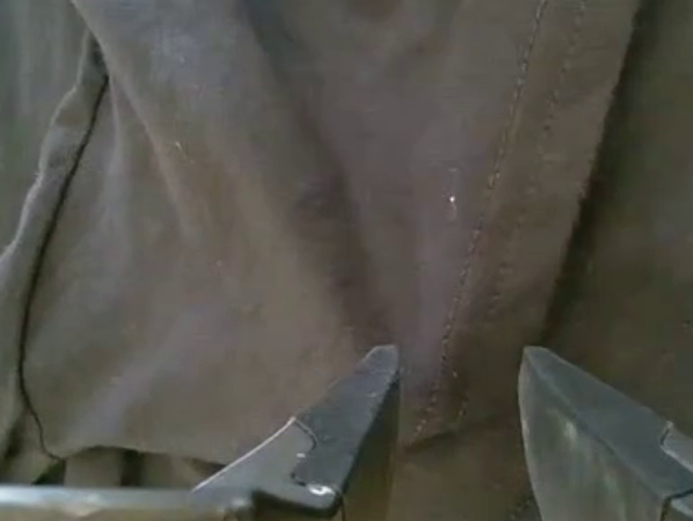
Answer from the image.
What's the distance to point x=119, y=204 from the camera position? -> 16.1 cm.
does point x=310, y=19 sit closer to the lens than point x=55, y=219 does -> Yes.
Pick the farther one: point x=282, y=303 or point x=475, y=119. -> Point x=282, y=303.
